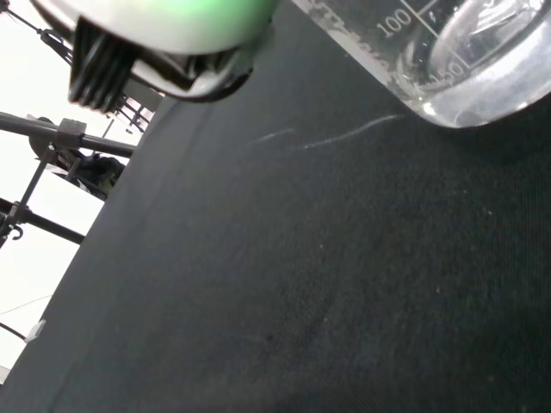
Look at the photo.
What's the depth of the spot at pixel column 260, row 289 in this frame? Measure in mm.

186 millimetres

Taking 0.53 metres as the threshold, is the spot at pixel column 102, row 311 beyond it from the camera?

nope

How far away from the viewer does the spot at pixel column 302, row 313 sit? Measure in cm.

15.6 centimetres

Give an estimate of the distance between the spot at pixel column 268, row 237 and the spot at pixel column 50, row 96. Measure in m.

3.837 metres

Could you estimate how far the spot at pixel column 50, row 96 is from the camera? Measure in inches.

142.9 inches

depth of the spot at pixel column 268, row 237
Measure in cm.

20.5 centimetres

